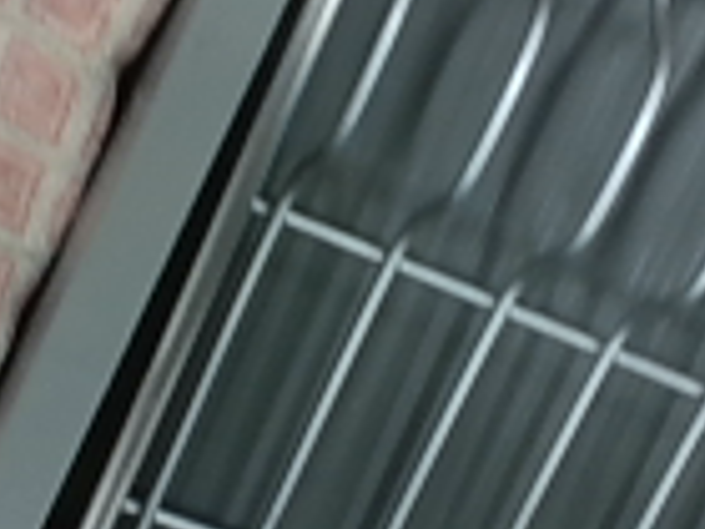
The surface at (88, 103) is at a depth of 12 in.
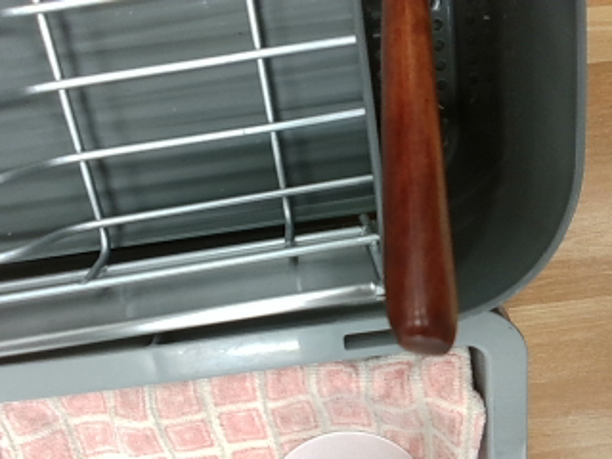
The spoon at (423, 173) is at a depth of 4 in.
